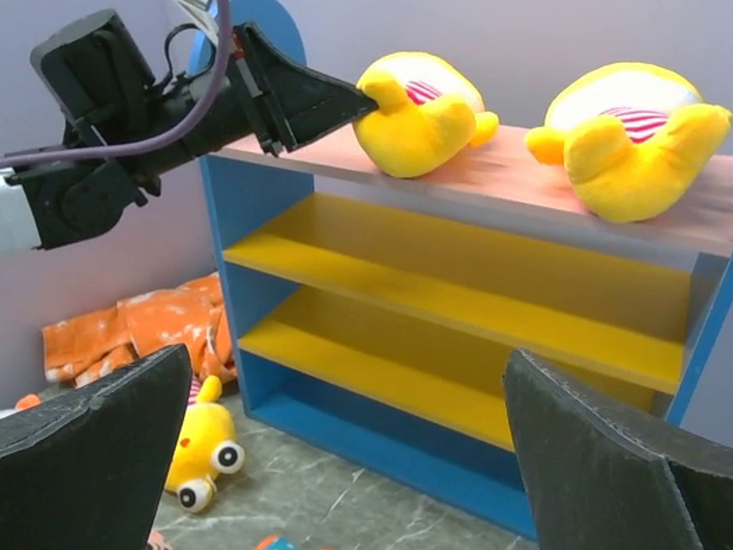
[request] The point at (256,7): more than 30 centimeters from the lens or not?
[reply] yes
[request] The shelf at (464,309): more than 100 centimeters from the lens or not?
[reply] no
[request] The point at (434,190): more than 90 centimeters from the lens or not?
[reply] no
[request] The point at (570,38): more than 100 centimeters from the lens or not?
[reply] no
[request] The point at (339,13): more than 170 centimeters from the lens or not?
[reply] no
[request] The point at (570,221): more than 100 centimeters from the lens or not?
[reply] no
